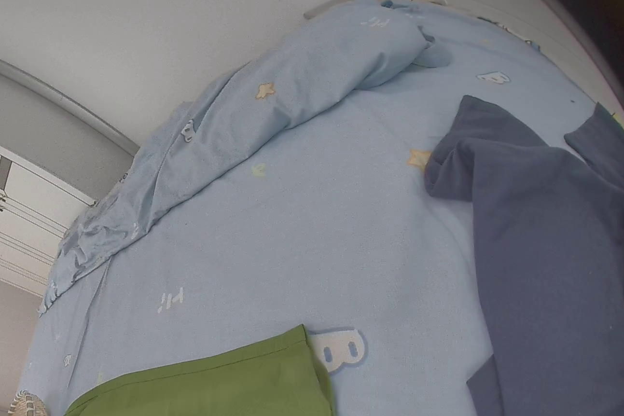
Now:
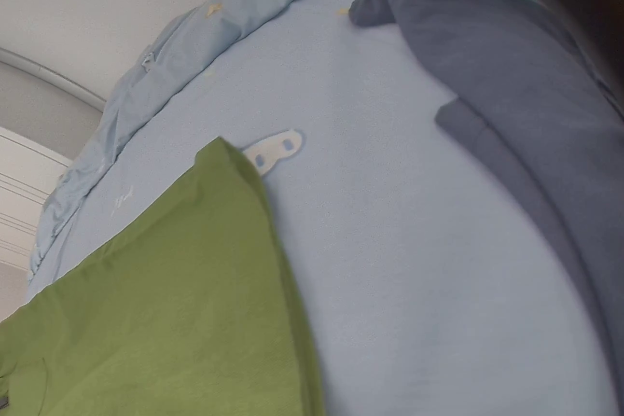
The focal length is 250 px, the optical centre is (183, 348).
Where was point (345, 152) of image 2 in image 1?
[395, 382]
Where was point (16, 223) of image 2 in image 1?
[29, 250]
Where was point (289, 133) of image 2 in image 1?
[354, 334]
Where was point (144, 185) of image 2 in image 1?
[197, 297]
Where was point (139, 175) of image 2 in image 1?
[189, 278]
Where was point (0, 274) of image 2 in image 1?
[7, 295]
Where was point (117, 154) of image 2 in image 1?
[152, 226]
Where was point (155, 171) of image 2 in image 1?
[210, 286]
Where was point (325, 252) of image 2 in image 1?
out of view
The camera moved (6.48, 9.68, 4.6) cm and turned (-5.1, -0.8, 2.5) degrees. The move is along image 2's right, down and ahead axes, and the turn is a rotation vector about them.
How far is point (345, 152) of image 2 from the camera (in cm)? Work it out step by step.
Same point in image 1: (395, 382)
Lens distortion: too large to triangulate
Depth by eye: about 8.6 cm
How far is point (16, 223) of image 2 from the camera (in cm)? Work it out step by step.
Same point in image 1: (29, 250)
Lens distortion: too large to triangulate
Depth by eye: about 147.5 cm
